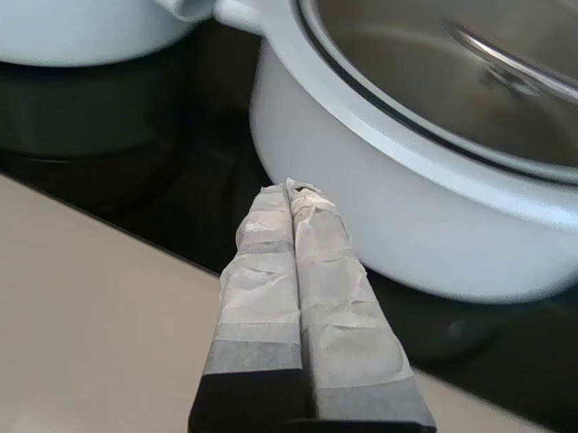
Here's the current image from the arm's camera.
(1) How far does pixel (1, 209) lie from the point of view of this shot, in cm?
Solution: It's 29.2 cm away.
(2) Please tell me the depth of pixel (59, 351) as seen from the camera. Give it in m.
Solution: It's roughly 0.246 m from the lens.
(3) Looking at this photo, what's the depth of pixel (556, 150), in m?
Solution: That's 0.383 m.
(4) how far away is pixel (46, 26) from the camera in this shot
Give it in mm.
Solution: That's 344 mm.
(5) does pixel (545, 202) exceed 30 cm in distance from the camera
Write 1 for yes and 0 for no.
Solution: 0
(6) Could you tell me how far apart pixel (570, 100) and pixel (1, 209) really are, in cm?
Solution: Estimated: 46.5 cm.
